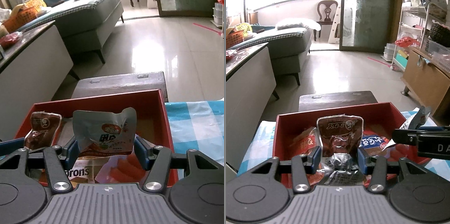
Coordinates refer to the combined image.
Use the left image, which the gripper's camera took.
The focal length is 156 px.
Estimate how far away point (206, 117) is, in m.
0.27
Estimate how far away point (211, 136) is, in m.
0.24
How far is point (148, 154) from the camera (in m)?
0.10
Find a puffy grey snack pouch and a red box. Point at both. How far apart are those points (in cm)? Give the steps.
Puffy grey snack pouch: pixel (105, 133), depth ≈ 12.9 cm
Red box: pixel (168, 128), depth ≈ 20.3 cm
Gap across the image ≈ 8.6 cm
Depth gap = 20.3 − 12.9 = 7.4 cm
Total distance = √(gap across the image² + depth gap²) = √(8.6² + 7.4²) = 11.3 cm
